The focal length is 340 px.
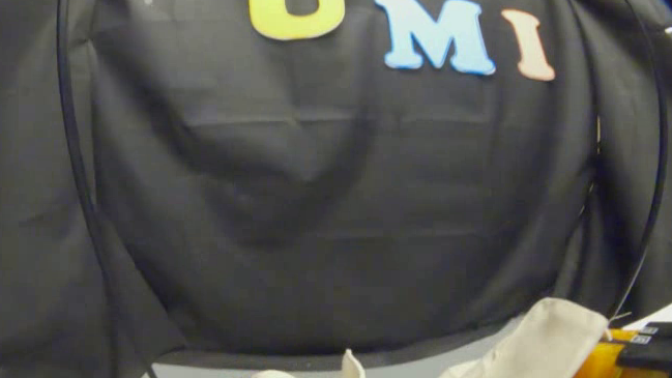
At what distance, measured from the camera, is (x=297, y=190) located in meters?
0.873

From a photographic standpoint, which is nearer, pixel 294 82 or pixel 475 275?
pixel 294 82

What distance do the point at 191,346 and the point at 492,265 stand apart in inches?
42.48

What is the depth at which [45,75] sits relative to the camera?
59.1 cm

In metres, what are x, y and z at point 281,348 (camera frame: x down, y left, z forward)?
(0.598, 0.156, 0.969)

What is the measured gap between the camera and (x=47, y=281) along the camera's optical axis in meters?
0.574

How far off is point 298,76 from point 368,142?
0.272 meters

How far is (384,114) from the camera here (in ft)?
2.892

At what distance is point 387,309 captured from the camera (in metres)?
0.966

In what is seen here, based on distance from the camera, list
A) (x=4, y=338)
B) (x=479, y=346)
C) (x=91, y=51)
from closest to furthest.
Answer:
(x=4, y=338)
(x=91, y=51)
(x=479, y=346)

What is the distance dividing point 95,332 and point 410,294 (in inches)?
38.59

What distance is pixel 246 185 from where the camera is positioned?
0.855 m

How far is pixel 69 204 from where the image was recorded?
0.684 metres

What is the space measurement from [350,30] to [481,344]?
119.7 cm

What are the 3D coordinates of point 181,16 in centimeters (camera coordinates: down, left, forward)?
(-60.5, 41.0, 78.5)

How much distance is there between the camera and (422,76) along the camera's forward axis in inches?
34.80

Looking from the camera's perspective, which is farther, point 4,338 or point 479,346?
point 479,346

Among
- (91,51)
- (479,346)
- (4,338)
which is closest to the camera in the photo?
(4,338)

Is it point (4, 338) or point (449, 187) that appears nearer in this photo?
point (4, 338)

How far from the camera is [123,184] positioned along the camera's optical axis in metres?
0.821

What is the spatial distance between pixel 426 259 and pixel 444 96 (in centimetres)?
53.3

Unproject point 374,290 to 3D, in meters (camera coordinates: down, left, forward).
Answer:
(0.337, -0.126, 0.948)

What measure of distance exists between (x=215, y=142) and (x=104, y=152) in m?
0.357
